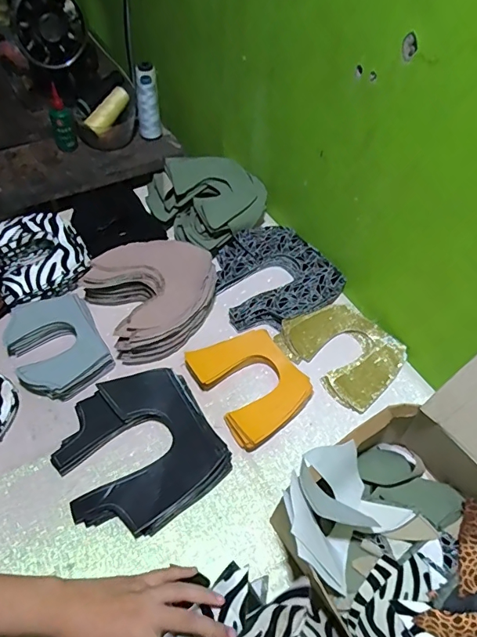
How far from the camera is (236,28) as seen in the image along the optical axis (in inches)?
28.91

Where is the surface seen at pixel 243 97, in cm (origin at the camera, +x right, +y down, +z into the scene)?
(0.7, -35.7, 78.4)

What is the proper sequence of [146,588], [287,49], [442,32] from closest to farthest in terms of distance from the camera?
[146,588] < [442,32] < [287,49]

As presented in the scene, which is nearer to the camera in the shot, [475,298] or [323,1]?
[475,298]

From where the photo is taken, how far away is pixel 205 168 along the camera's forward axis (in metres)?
0.800

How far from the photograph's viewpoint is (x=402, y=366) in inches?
25.41

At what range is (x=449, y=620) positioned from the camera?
416 millimetres

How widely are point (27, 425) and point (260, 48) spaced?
24.88 inches

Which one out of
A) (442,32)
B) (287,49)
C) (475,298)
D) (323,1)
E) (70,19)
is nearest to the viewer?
(442,32)

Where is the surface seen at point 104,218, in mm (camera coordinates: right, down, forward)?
(-234, -169, 796)

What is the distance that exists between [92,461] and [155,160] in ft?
2.110

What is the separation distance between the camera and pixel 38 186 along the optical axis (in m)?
0.893

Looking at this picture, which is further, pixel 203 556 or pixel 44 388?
pixel 44 388

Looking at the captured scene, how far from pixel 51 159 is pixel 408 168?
690mm

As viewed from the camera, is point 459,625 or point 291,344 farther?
point 291,344

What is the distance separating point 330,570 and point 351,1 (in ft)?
2.000

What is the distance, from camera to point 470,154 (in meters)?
0.489

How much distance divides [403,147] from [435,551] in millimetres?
449

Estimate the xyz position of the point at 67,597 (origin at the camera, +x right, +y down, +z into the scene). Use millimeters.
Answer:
(-151, 246, 367)

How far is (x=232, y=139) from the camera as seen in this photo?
877 mm

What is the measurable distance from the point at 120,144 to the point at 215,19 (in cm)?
29.5

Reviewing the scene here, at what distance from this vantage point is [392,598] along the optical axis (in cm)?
42.7

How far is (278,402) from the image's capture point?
58.2cm
